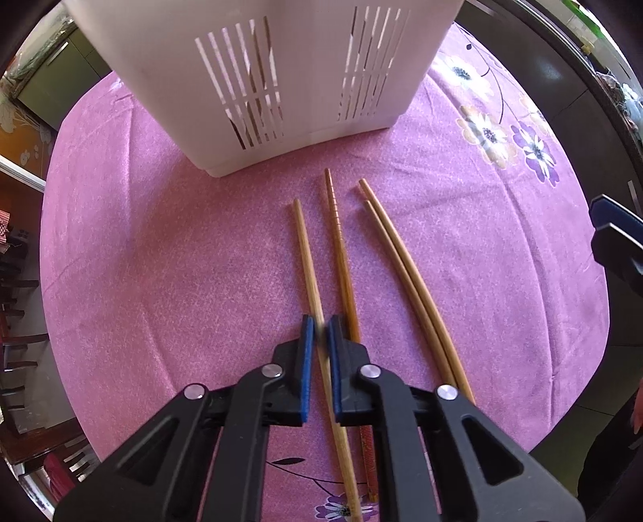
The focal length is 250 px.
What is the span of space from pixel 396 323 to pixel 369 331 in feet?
0.051

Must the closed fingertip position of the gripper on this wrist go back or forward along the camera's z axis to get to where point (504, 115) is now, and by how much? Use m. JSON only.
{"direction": "forward", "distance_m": 0.025}

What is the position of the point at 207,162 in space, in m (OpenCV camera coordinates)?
(-0.060, -0.054, 0.115)

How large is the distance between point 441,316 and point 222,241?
13.4cm

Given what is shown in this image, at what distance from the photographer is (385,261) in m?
0.134

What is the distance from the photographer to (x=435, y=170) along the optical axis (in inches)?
5.61

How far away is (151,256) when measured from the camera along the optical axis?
0.433 ft

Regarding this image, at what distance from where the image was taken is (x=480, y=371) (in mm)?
126

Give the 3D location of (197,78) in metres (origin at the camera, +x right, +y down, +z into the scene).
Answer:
(-0.043, -0.065, 0.061)

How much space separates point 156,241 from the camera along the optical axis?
0.133m

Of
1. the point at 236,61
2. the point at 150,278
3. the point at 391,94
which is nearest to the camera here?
the point at 236,61

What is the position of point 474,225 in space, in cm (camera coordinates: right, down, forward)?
(10.2, -2.5, 13.9)

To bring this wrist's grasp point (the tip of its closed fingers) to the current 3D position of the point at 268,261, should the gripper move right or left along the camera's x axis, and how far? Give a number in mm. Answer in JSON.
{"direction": "left", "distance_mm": 27}

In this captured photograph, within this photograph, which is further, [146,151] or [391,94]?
[146,151]

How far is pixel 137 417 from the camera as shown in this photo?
4.55 inches

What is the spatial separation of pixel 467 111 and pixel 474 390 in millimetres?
216

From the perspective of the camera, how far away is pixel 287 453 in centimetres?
11.8

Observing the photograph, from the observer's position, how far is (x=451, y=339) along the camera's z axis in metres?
0.129

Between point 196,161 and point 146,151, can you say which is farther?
point 146,151

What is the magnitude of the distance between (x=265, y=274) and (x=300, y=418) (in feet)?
0.270

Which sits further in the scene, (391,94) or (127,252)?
(127,252)

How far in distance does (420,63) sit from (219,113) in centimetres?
9.7

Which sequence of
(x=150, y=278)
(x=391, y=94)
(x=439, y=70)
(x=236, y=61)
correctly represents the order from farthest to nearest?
1. (x=439, y=70)
2. (x=150, y=278)
3. (x=391, y=94)
4. (x=236, y=61)

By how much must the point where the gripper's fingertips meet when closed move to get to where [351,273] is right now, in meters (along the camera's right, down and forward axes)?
(0.018, -0.029, 0.003)

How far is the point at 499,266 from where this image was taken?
0.135 m

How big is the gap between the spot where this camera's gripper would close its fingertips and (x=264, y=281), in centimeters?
3.8

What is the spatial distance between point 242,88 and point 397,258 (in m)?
0.114
